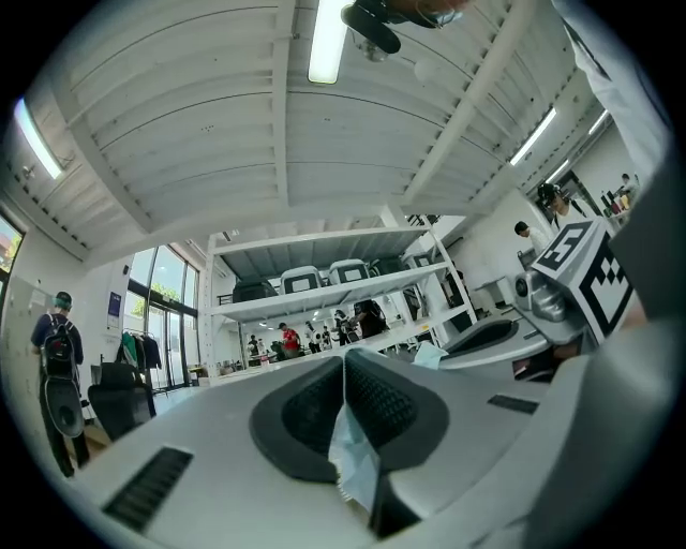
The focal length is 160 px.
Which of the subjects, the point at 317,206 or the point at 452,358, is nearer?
the point at 452,358

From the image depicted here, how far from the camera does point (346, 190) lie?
2.103m

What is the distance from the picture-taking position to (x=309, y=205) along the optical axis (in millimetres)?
1986

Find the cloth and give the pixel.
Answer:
(354, 456)

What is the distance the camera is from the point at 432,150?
5.491ft

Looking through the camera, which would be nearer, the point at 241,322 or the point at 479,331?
the point at 479,331

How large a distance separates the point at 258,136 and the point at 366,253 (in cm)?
157.4

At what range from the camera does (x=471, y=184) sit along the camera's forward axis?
8.129ft

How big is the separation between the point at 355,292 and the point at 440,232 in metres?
3.880

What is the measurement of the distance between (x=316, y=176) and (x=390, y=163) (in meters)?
0.988

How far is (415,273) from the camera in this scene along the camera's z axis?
1.210 metres

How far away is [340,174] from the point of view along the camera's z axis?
1838mm

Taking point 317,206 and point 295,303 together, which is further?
point 317,206

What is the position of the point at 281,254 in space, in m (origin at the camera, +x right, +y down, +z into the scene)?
(-0.490, -0.143, 1.276)

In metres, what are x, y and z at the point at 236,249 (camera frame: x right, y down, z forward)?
(-0.720, -0.157, 0.992)

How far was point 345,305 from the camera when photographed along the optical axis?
1.635 meters

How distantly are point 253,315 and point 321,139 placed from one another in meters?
1.796

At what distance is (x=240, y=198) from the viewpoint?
1694mm
